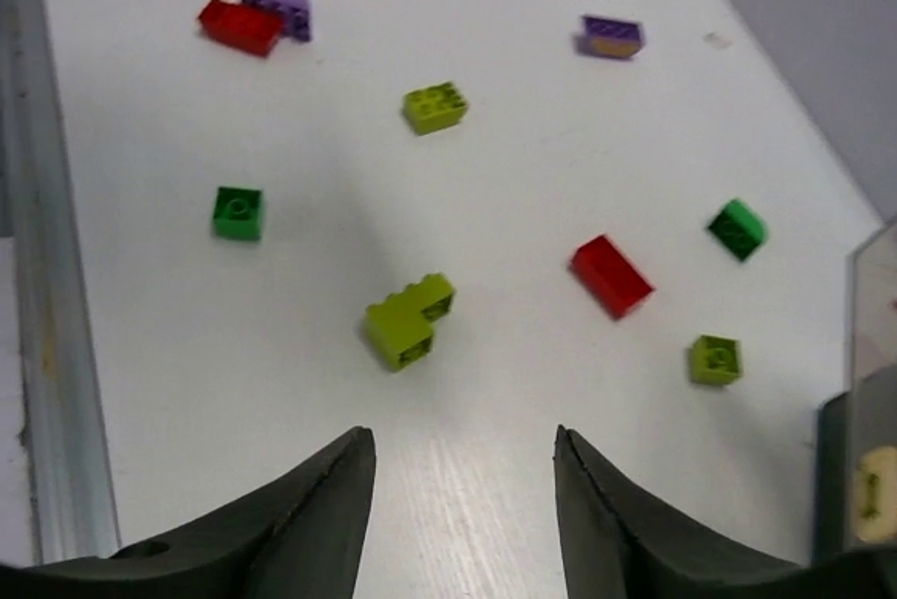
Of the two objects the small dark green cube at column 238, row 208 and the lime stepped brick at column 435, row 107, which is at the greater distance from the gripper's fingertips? lime stepped brick
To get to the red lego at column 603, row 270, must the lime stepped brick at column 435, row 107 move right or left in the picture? right
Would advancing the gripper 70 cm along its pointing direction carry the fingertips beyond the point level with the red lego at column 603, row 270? Yes
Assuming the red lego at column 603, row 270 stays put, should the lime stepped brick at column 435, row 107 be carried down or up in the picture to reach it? down
